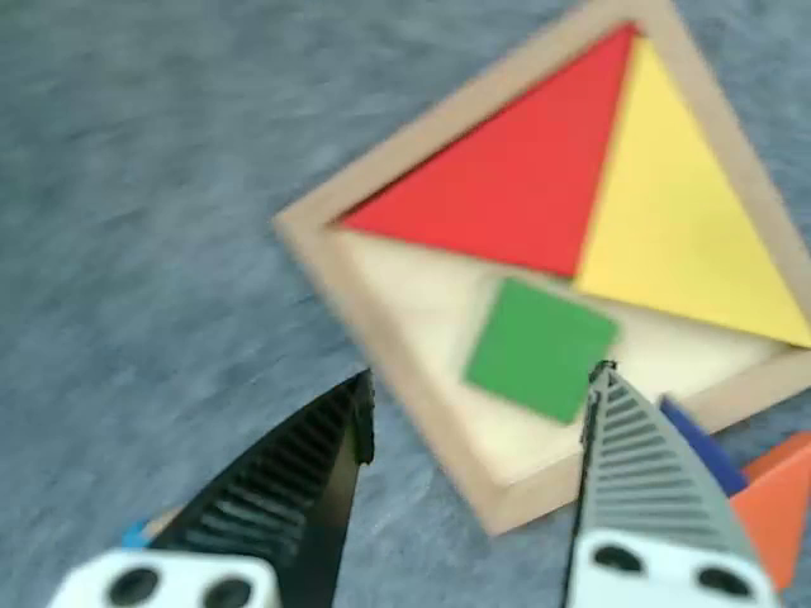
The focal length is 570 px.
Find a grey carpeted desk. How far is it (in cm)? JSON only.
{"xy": [127, 190], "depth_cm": 17.6}
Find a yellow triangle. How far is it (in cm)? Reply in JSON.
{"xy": [673, 228], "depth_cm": 15.4}
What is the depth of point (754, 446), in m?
0.176
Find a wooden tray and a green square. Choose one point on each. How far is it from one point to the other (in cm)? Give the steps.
Wooden tray: at (316, 241), depth ~ 16.6 cm
Green square: at (540, 350), depth ~ 16.5 cm
Difference in the image plane ~ 7.2 cm
Depth difference = 16.6 - 16.5 = 0.1 cm
Distance = sqrt(difference in the image plane**2 + depth difference**2) = sqrt(7.2**2 + 0.1**2) = 7.2 cm
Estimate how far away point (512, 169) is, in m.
0.155
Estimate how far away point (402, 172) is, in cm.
15.9
